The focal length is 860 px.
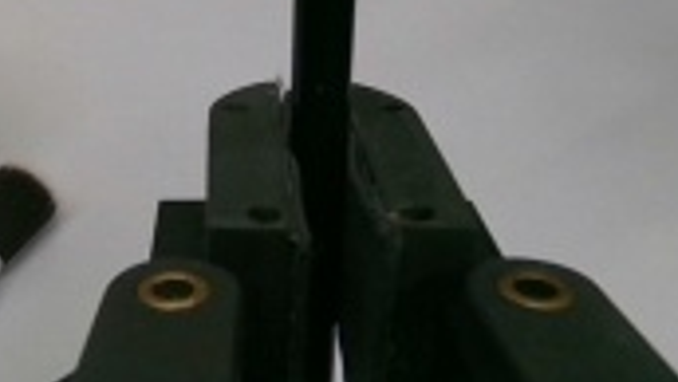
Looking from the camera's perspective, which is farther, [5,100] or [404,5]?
[404,5]

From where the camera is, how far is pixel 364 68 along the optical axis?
1.103ft

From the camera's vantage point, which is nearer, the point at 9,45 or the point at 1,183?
the point at 1,183

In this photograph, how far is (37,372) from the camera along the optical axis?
0.755ft

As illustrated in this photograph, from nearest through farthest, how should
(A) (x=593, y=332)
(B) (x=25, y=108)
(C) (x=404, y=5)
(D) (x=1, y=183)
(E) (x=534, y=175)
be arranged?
(A) (x=593, y=332)
(D) (x=1, y=183)
(B) (x=25, y=108)
(E) (x=534, y=175)
(C) (x=404, y=5)

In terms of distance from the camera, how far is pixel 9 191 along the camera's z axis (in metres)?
0.25

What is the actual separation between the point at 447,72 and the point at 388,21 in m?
0.04

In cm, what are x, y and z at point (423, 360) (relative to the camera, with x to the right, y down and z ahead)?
(0.8, 1.6, 8.6)

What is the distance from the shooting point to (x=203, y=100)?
1.014 feet

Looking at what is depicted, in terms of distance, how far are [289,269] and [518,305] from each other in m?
0.02

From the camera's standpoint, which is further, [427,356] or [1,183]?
[1,183]

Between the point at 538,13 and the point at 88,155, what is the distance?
205 mm

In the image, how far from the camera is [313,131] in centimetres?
9.1

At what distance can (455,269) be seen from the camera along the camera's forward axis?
0.08m

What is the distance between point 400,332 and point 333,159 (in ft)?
0.06

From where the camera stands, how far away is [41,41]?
0.32 metres

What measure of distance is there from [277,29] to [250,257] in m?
0.27

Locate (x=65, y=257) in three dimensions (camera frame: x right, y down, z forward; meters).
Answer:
(-0.084, 0.021, 0.256)

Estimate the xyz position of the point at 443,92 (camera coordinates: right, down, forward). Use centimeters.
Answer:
(3.9, -3.8, 33.4)

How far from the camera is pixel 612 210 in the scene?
308mm

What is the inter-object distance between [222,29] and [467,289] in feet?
0.91

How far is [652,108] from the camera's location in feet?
1.15

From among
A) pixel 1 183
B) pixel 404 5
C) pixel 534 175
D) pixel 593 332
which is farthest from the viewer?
pixel 404 5
